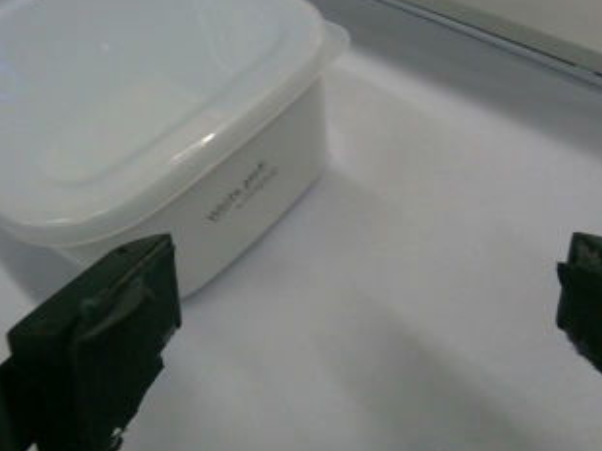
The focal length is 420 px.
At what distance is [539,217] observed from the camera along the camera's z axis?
15.8 cm

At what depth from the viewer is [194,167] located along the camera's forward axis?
119 millimetres

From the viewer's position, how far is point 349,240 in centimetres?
16.5

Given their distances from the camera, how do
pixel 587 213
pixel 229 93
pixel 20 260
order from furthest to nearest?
pixel 20 260 > pixel 587 213 > pixel 229 93

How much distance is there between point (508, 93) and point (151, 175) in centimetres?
16.7

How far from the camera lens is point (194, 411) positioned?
14.1 centimetres

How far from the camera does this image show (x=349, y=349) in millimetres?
143

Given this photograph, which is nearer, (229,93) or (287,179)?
(229,93)

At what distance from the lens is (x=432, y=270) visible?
15.4 centimetres

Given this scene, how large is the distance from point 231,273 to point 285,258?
22 millimetres

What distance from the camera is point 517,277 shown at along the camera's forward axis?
0.147 meters

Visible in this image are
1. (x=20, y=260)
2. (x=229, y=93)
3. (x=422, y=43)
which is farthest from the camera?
(x=422, y=43)

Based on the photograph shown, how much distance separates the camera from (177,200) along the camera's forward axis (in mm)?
128

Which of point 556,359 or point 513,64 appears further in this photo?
point 513,64

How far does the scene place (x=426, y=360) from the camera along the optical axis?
0.451ft

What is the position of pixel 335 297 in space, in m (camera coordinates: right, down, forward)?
(0.013, 0.026, 0.154)

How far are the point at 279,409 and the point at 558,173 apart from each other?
0.471 ft

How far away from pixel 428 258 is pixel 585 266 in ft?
0.259

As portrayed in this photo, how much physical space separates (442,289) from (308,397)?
60 mm

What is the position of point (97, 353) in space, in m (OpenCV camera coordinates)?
(-0.030, 0.019, 0.065)

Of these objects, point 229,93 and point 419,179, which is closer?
point 229,93

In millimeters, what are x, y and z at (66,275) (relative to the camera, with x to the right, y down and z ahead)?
(-94, 20, 175)

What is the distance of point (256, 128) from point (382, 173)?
72 mm
